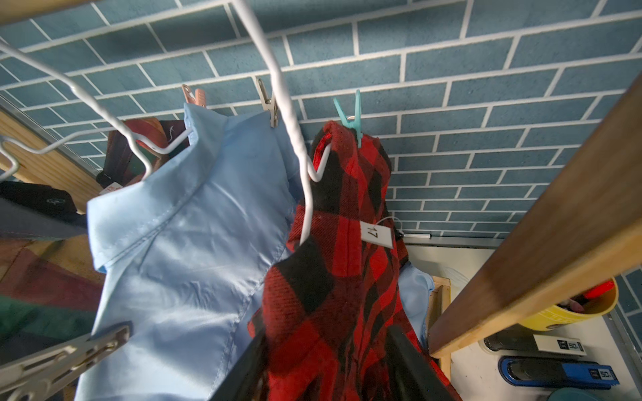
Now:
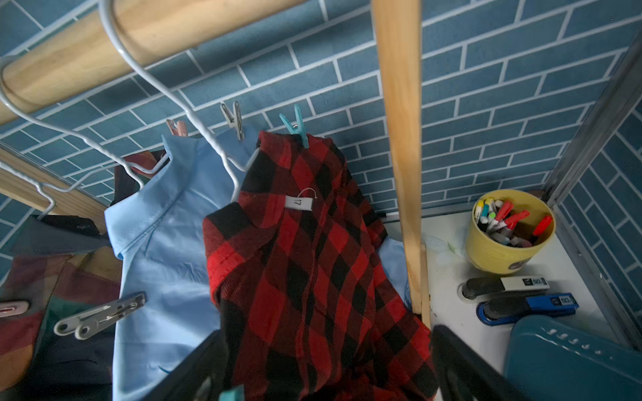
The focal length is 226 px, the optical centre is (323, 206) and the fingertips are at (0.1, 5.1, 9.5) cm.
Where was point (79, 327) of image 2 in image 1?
[17, 392]
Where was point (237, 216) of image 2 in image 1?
[323, 269]
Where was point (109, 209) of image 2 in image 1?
[96, 199]
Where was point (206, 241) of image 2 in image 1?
[275, 316]
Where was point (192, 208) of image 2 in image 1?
[211, 208]
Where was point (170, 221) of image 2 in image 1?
[180, 224]
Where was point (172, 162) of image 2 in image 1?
[196, 145]
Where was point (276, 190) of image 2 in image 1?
[345, 211]
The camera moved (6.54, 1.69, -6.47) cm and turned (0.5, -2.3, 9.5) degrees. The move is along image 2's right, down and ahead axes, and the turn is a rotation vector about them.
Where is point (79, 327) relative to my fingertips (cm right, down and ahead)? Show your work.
In image 1: (17, 392)
Lens distortion: small, but non-square pixels can throw off triangulation
Estimated depth ≈ 17.1 cm
Right of the camera ≈ -18.6 cm
Down from the camera ≈ 8.6 cm
From the fingertips = (right, down, depth) - fingertips = (-18.6, 8.6, 17.1) - (0.1, 5.1, 9.5) = (-18.7, 3.5, 7.6) cm
If I closed now, would that point be between the fingertips? no
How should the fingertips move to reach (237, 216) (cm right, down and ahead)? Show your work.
In image 1: (323, 269)
Lens distortion: small
Without the rotation = (323, 269) rotated by (-0.5, 2.3, -9.5) degrees = (343, 270)
Shift in x = 343 - 237 = 106 px
Pixels from centre = 343 - 323 = 20 px
Depth = (focal length × move right - pixels from centre × move ahead) / shift = (226 × 6.54 - 20 × (-6.47)) / 106 = (1478.04 - (-129.4)) / 106 = 1607.44 / 106 = 15.2 cm
Right of the camera = (x - centre x) × depth / focal length = (237 - 323) × 15.2 / 226 = -5.8 cm
Down from the camera = (y - centre y) × depth / focal length = (216 - 206) × 15.2 / 226 = 0.7 cm
From the fingertips = (right, down, depth) - fingertips = (-5.8, 0.7, 15.2) - (0.1, 5.1, 9.5) = (-5.9, -4.4, 5.7) cm
If I closed now, would that point be between the fingertips? no
